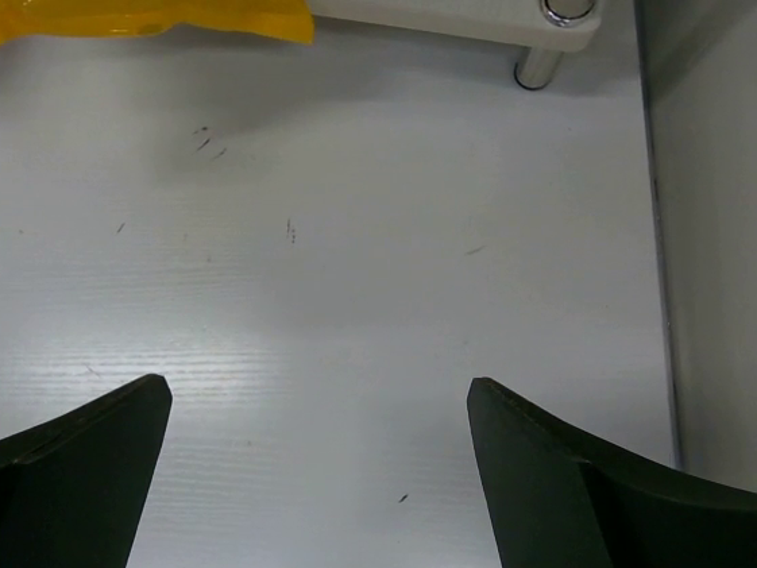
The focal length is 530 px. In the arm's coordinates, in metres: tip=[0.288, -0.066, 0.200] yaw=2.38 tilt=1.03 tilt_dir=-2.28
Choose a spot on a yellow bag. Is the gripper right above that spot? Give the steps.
Yellow bag: pixel (109, 20)
Going straight down, the gripper lands at: (354, 396)
Offset right in the image ≈ -0.109 m
Offset up in the image ≈ 0.172 m
Image right, in the arm's axes = (cos(yaw), sin(yaw)) = (cos(2.38), sin(2.38)) = (-0.724, 0.690)
Image up, in the arm's axes = (-sin(yaw), cos(yaw)) = (-0.690, -0.724)
Move = offset right · image right + offset up · image up = -0.109 · (-0.724, 0.690) + 0.172 · (-0.690, -0.724) = (-0.040, -0.200) m
Target = tip + move = (0.288, -0.066) + (-0.040, -0.200) = (0.248, -0.266) m
Length of the move = √((-0.040)² + (-0.200)²) = 0.204 m
Lined up (within 0.02 m)? 0.204 ≥ 0.02, so no
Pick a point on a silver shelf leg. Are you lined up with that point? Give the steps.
Silver shelf leg: pixel (541, 61)
Going straight down, the gripper lands at: (354, 396)
Offset right in the image ≈ 0.117 m
Offset up in the image ≈ 0.205 m
Image right, in the arm's axes = (cos(yaw), sin(yaw)) = (cos(2.38), sin(2.38)) = (-0.724, 0.690)
Image up, in the arm's axes = (-sin(yaw), cos(yaw)) = (-0.690, -0.724)
Move = offset right · image right + offset up · image up = 0.117 · (-0.724, 0.690) + 0.205 · (-0.690, -0.724) = (-0.226, -0.068) m
Target = tip + move = (0.288, -0.066) + (-0.226, -0.068) = (0.062, -0.134) m
Length of the move = √((-0.226)² + (-0.068)²) = 0.236 m
Lined up (within 0.02 m)? 0.236 ≥ 0.02, so no
